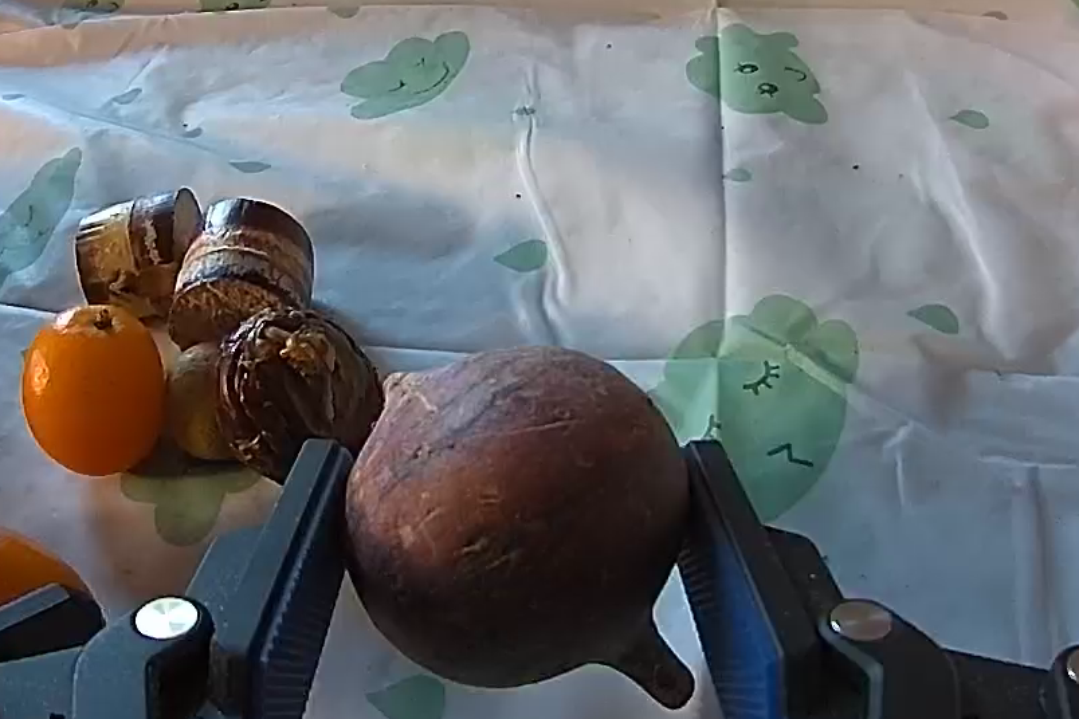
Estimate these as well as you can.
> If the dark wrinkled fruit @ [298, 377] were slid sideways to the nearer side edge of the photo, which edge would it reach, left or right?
Left
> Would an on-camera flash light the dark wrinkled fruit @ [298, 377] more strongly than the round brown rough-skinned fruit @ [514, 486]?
No
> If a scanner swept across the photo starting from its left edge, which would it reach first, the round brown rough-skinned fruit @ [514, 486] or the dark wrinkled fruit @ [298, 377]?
The dark wrinkled fruit
